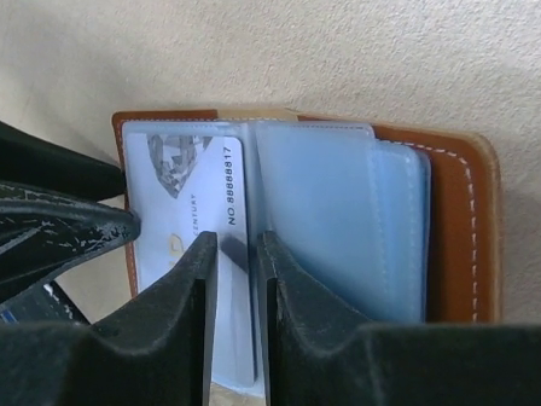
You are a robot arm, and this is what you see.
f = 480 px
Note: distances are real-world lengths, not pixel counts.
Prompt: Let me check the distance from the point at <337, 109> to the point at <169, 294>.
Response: 7 centimetres

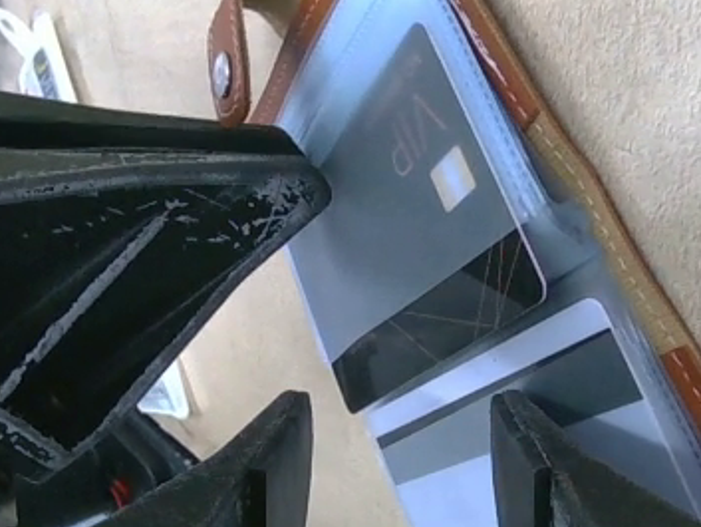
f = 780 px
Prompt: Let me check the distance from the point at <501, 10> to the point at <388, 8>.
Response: 2 centimetres

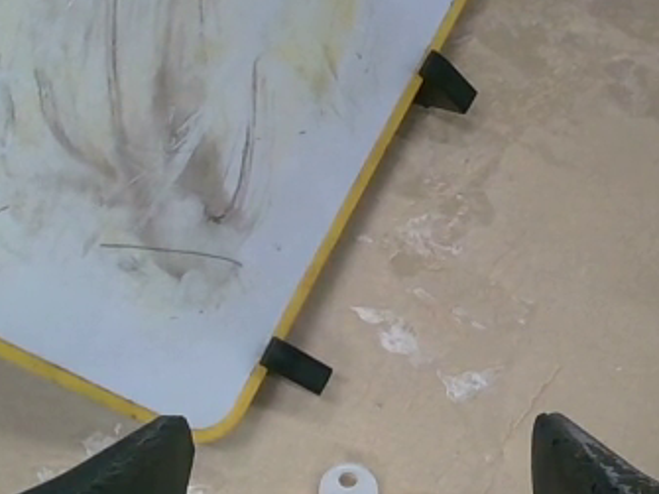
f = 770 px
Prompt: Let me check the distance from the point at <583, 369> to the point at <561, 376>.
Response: 1 centimetre

